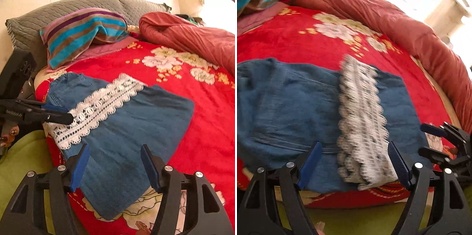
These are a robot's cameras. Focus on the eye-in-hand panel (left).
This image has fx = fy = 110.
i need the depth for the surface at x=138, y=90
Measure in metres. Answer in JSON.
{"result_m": 0.213}
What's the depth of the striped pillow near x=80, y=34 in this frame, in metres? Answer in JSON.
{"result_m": 0.464}
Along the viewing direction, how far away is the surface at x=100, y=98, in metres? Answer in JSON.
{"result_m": 0.205}
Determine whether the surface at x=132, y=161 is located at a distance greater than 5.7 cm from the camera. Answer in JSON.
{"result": true}
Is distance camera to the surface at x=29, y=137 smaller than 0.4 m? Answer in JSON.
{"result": true}
